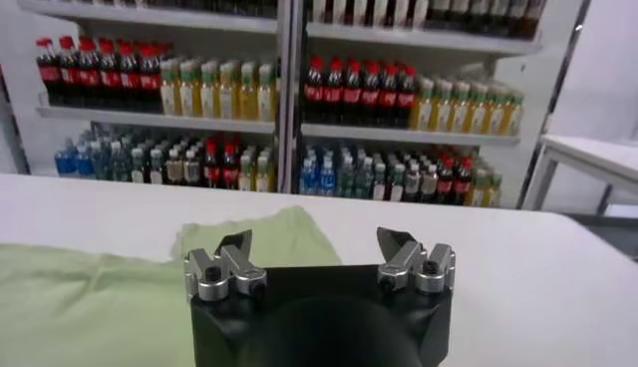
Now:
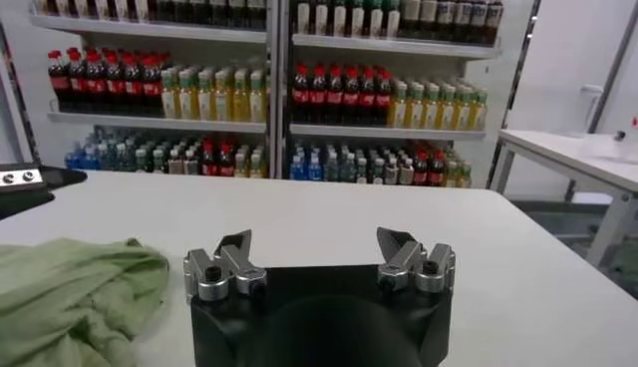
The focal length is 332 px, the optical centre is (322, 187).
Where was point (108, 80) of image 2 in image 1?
[102, 71]
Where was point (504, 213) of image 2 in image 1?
[591, 251]
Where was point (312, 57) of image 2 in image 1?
[328, 50]
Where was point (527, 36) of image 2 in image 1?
[576, 28]
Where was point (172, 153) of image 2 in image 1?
[172, 153]
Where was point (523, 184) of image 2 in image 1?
[551, 195]
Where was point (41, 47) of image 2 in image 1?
[30, 34]
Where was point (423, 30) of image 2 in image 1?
[453, 21]
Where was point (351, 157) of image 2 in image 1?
[368, 162]
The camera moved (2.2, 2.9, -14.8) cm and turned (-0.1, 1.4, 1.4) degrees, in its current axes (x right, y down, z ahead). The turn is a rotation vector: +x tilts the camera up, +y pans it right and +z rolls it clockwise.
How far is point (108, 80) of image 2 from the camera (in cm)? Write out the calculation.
In image 1: (102, 71)
Lens distortion: small
Without the rotation = (102, 71) rotated by (0.1, -1.4, -1.4) degrees = (87, 74)
Disparity in x = 87 - 108 = -21 px
Pixels from centre = 87 - 322 = -235 px
Depth = (focal length · move right - pixels from centre · move ahead) / disparity = (332 · 2.2 - (-235) · (-14.8)) / (-21) = (730.4 - 3478) / (-21) = -2747.6 / (-21) = 130.8 cm
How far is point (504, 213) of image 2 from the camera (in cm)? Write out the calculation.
In image 1: (591, 251)
Lens distortion: small
Without the rotation = (591, 251) rotated by (0.1, -1.4, -1.4) degrees = (579, 243)
Disparity in x = 579 - 504 = 75 px
Pixels from centre = 579 - 322 = 257 px
Depth = (focal length · move right - pixels from centre · move ahead) / disparity = (332 · 2.2 - 257 · (-14.8)) / 75 = (730.4 - (-3803.6)) / 75 = 4534 / 75 = 60.5 cm
